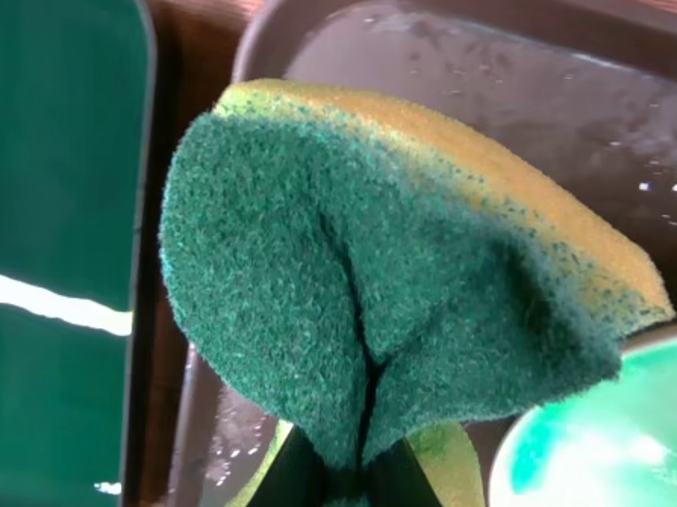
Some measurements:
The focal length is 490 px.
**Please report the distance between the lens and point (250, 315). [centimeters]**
7.4

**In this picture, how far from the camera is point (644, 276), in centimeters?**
6.5

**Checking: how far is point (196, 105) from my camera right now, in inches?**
6.8

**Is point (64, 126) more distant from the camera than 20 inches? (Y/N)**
N

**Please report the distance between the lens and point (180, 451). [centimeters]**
21.2

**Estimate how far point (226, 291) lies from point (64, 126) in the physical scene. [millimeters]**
139

